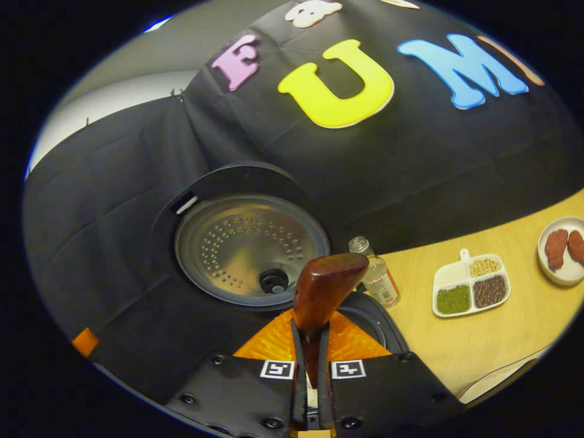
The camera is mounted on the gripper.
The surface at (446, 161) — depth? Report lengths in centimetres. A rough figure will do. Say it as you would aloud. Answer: Thirty-six centimetres.
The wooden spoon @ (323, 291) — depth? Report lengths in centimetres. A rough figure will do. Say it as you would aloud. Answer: Eight centimetres.
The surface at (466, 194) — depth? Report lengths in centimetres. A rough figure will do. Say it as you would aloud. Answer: Thirty-six centimetres.
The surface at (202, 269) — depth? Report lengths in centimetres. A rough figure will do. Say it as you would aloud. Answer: Twenty-two centimetres.
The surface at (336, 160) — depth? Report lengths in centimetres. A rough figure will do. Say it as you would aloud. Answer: Fifty-three centimetres.
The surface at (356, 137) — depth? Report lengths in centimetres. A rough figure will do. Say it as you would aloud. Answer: Forty-seven centimetres.
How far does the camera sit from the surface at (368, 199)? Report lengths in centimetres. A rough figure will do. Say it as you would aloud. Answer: Fifty-four centimetres.
